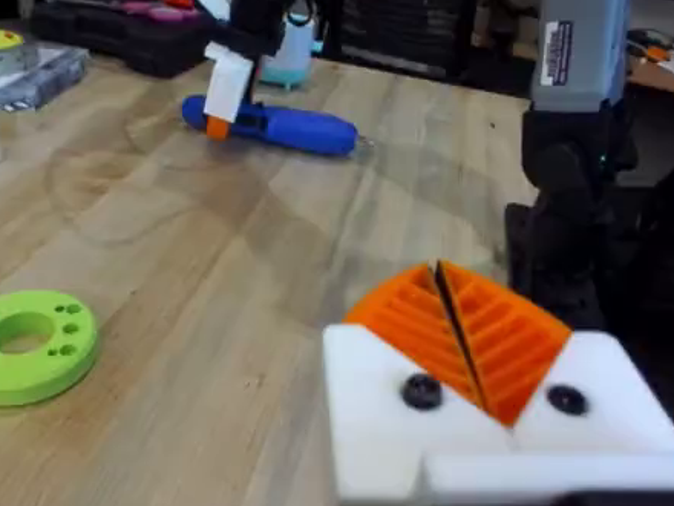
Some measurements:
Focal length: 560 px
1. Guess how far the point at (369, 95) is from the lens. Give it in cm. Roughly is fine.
about 84 centimeters
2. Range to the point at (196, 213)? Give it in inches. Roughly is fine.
about 20 inches
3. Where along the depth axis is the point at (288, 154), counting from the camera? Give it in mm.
about 643 millimeters
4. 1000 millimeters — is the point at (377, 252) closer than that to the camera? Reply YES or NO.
YES
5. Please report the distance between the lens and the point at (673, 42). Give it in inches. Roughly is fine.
about 63 inches
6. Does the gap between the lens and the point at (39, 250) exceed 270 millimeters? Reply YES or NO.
YES
